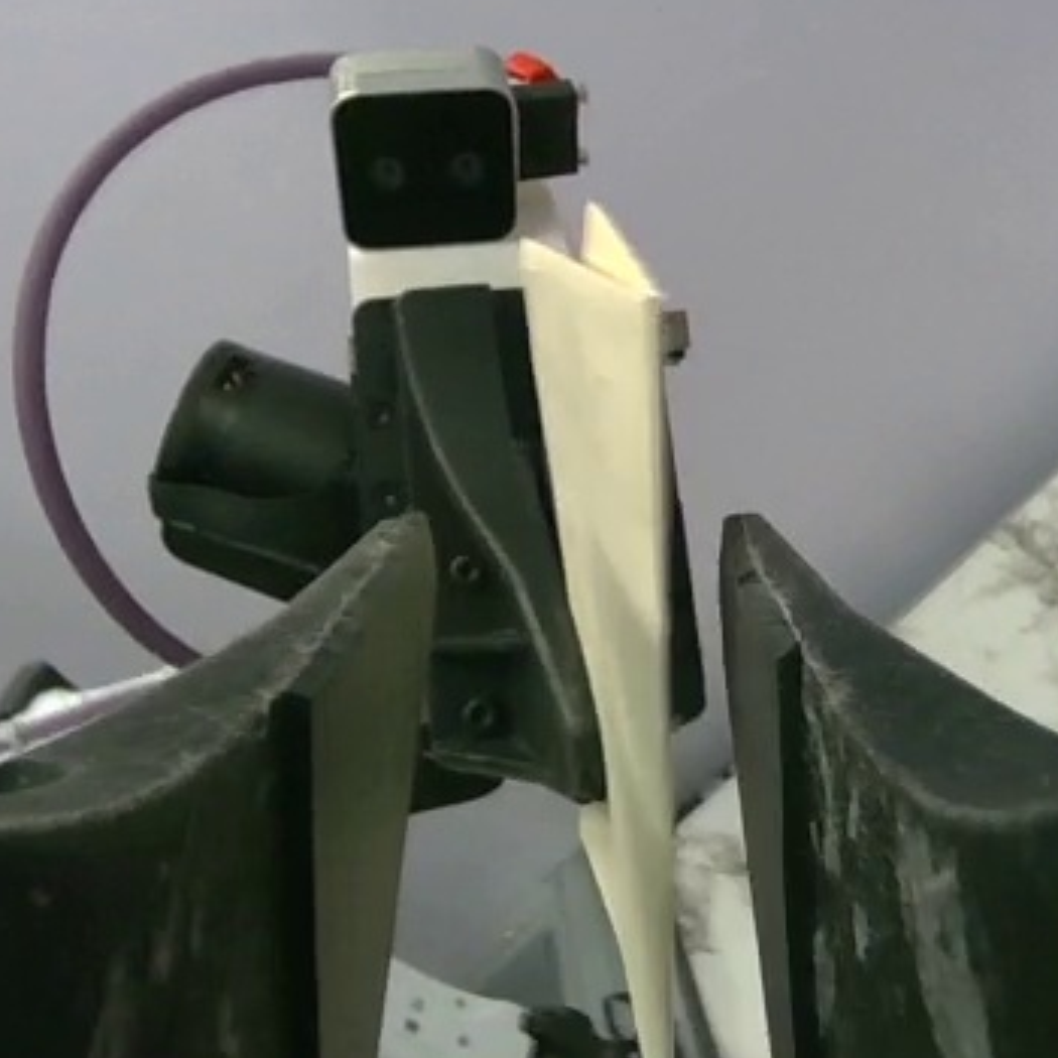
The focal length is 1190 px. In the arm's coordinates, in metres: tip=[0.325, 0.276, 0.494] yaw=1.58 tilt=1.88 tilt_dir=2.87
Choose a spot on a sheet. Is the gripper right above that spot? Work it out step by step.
Sheet: at (621, 524)
Going straight down, the gripper lands at: (615, 574)
Gap right in the image ≈ 0.005 m
Gap up in the image ≈ 0.001 m
Image right, in the arm's axes = (cos(yaw), sin(yaw)) = (cos(1.58), sin(1.58)) = (-0.009, 1.000)
Image up, in the arm's axes = (-sin(yaw), cos(yaw)) = (-1.000, -0.009)
Move = gap right × image right + gap up × image up = 0.005 × (-0.009, 1.000) + 0.001 × (-1.000, -0.009) = (-0.001, 0.005) m
Target = tip + move = (0.325, 0.276) + (-0.001, 0.005) = (0.324, 0.281) m
Length of the move = √((-0.001)² + 0.005²) = 0.005 m
Lined up (within 0.02 m)? 0.005 < 0.02, so yes
